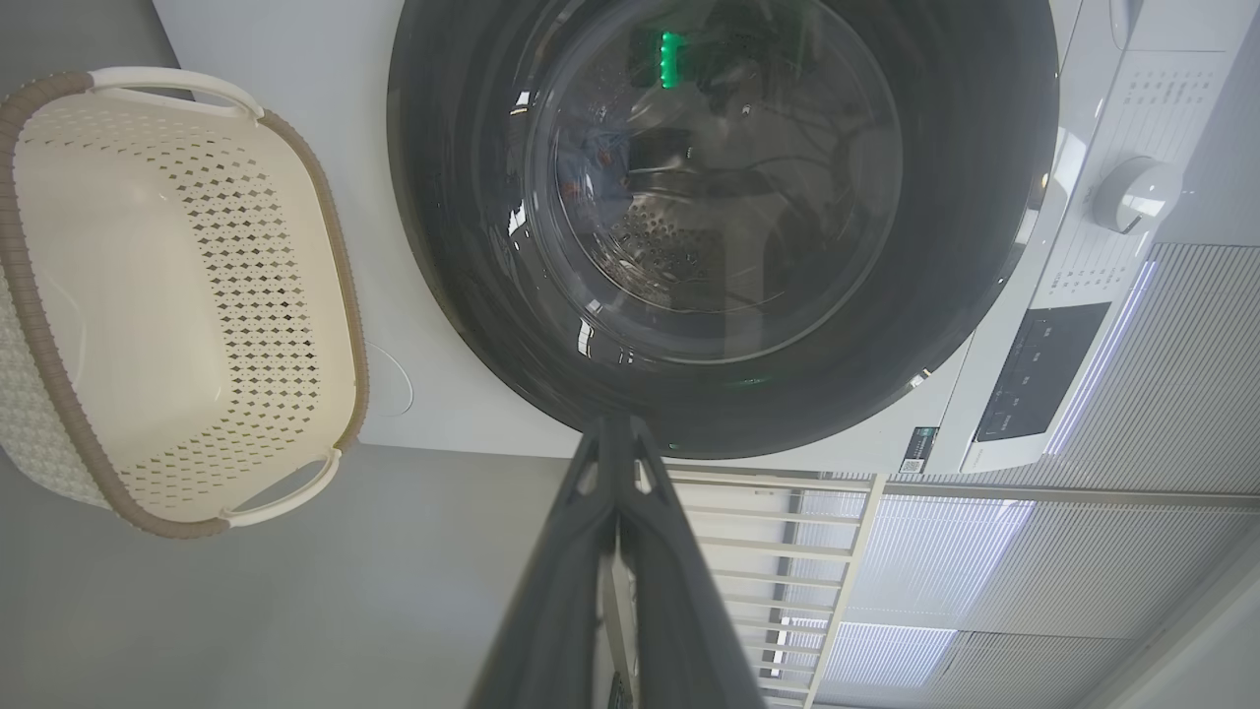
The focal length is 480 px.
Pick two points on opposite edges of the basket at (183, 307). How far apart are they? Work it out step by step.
True span: about 29.0 cm
Edges: (183, 71), (183, 537)
Span in the image = 537 - 71 = 466 px
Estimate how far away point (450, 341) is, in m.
0.499
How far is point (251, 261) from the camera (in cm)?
42.8
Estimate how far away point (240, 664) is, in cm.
46.1
